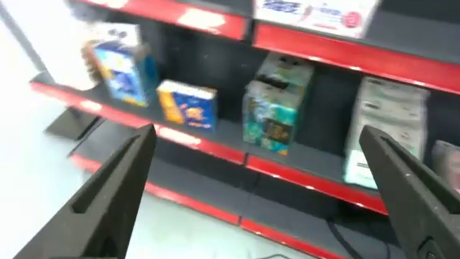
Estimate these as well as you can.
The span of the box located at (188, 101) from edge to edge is 181 millimeters.
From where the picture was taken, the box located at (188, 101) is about 772 millimeters away.
